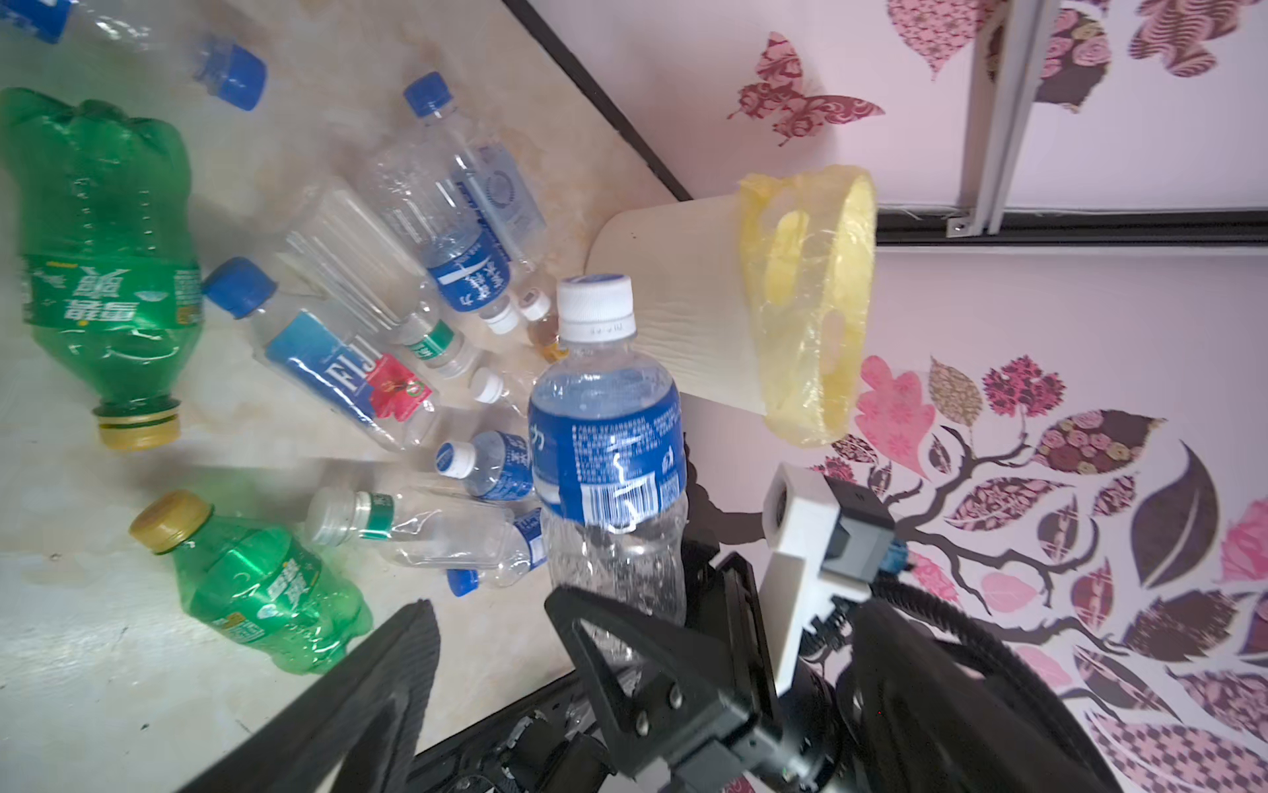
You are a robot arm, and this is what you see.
If your eyes travel up the frame, which of the yellow cap located at column 178, row 513 or the white cap located at column 596, row 299 is the final one they meet?
1: the white cap 2: the yellow cap
1
If a bug swapped left and right in a detector, which object would it wrongly call the left one, the white cap located at column 596, row 299 or the yellow cap located at column 178, row 513?
1: the yellow cap 2: the white cap
2
For someone standing opposite the camera and facing it, is the white cap located at column 596, row 299 to their left or right of the yellow cap located at column 178, row 513?
1: right 2: left
2
